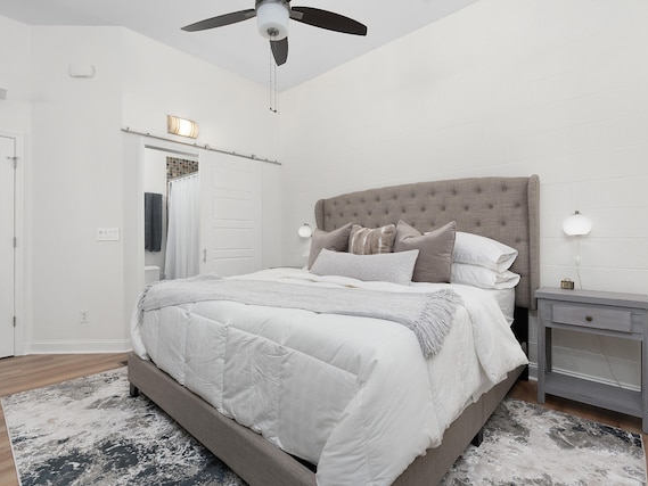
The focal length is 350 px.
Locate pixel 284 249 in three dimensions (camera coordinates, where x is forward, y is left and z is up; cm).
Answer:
(461, 52, -9)

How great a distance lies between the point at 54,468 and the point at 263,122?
3.87m

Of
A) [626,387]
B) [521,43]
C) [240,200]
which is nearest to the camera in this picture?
[626,387]

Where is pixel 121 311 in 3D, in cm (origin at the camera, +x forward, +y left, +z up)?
(340, 194, -65)

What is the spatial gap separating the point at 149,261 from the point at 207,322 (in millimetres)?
4306

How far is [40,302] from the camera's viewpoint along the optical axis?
330 centimetres

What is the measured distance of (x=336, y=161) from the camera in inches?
155

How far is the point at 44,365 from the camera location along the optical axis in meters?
2.96

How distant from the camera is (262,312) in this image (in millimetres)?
1483

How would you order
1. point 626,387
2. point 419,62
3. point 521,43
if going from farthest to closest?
point 419,62 → point 521,43 → point 626,387

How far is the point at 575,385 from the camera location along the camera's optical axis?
2186mm

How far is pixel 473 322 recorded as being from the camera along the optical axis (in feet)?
5.27

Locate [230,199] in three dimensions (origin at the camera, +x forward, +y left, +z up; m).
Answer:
(4.11, 1.08, 0.50)

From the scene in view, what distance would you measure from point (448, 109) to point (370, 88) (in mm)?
925

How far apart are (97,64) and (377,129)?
2.74 meters

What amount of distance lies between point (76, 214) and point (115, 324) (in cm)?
111

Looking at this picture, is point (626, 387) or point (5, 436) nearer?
point (5, 436)

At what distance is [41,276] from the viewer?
331 centimetres

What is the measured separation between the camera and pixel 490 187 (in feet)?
8.83

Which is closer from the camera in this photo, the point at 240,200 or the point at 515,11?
the point at 515,11

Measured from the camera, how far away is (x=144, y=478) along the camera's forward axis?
1.51 m

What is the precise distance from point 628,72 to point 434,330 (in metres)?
2.28

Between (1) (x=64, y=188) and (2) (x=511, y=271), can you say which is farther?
(1) (x=64, y=188)
